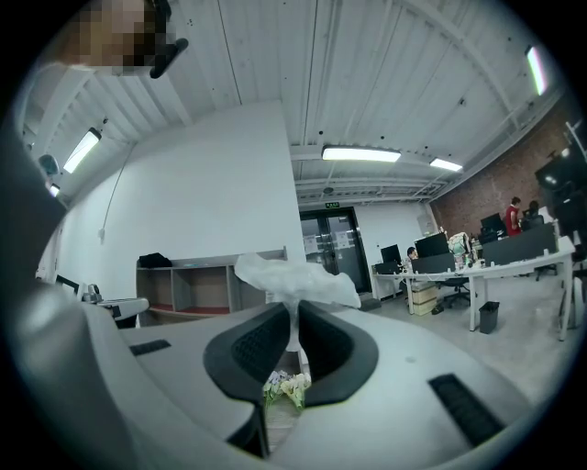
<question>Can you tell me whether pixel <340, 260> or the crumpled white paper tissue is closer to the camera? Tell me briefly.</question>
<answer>The closer one is the crumpled white paper tissue.</answer>
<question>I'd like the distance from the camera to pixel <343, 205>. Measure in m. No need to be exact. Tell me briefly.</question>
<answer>Looks like 3.7 m.</answer>
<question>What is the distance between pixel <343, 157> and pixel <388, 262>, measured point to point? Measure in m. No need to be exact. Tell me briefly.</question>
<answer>Somewhere around 2.3 m.</answer>
